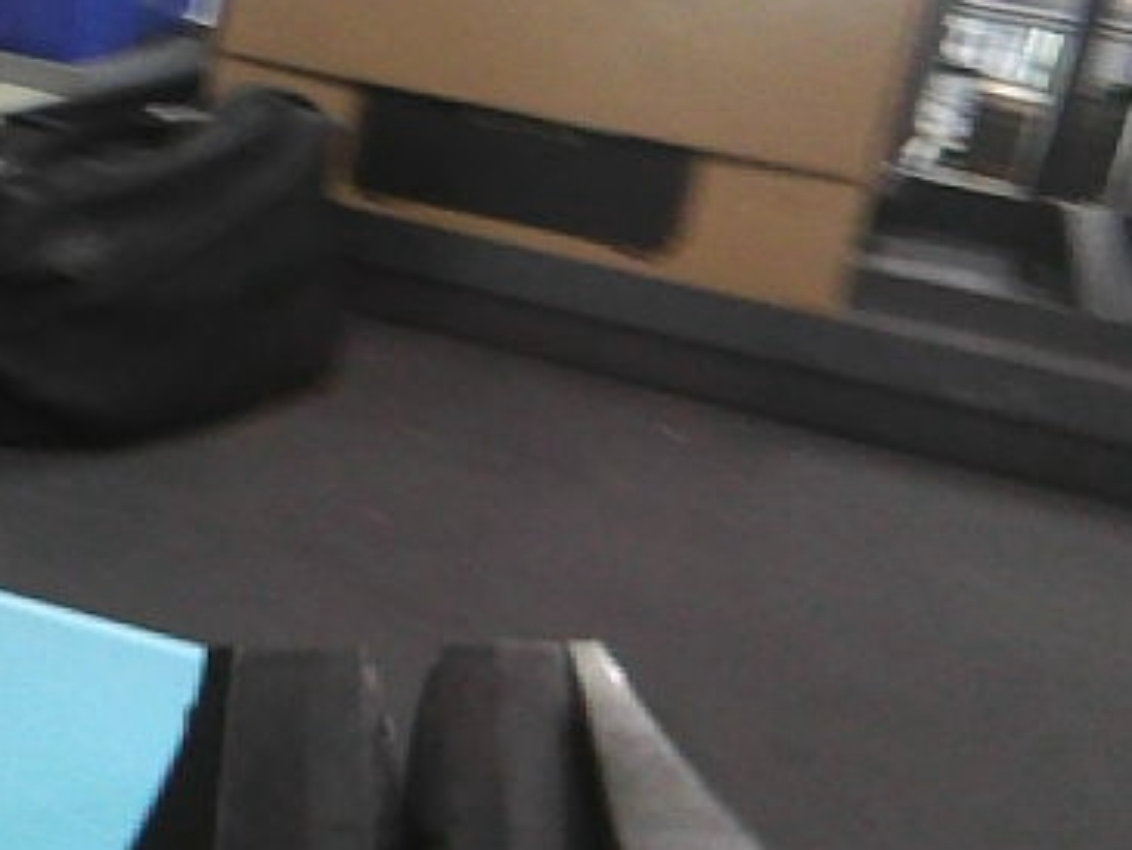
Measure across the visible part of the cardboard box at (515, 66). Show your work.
Real size ≈ 46.9 cm
Opposite edges: (227, 4), (890, 148)
Size in the image = √((890 − 227)² + (148 − 4)²) = 678 px
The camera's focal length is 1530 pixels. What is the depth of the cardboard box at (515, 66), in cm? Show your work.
Depth = focal length × real size ÷ size in the image = 1530 × 46.9 ÷ 678 = 105.8 cm
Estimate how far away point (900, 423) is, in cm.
100.2
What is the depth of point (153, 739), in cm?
50.0
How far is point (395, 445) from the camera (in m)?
0.929
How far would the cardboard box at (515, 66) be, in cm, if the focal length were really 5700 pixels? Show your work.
Depth = focal length × real size ÷ size in the image = 5700 × 46.9 ÷ 678 = 394.3 cm
